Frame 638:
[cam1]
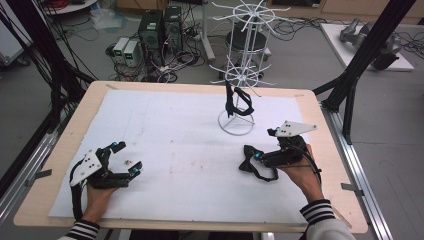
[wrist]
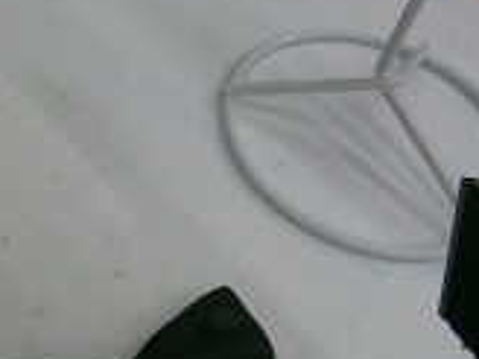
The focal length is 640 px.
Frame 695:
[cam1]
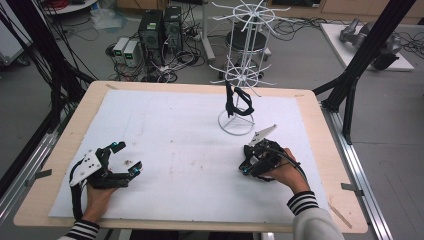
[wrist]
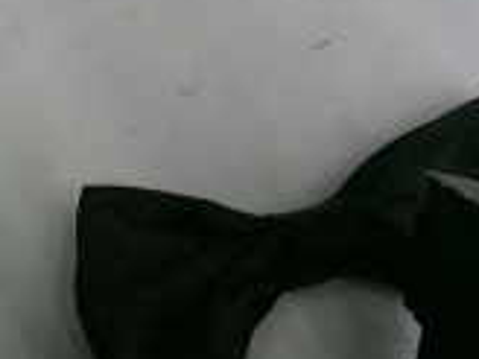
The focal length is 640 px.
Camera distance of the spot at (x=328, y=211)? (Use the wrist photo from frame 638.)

27.2 centimeters

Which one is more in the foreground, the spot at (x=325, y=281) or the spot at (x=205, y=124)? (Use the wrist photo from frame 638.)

the spot at (x=325, y=281)

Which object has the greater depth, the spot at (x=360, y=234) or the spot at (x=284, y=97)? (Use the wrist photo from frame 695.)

the spot at (x=284, y=97)

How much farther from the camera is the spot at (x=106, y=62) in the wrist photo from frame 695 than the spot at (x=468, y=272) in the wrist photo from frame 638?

4.3 centimeters

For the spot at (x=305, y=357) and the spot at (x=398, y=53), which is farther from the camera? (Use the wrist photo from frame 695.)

the spot at (x=398, y=53)

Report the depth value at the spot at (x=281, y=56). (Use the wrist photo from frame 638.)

33.0 centimeters

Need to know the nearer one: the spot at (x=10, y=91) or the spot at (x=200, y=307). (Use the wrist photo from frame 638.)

the spot at (x=200, y=307)

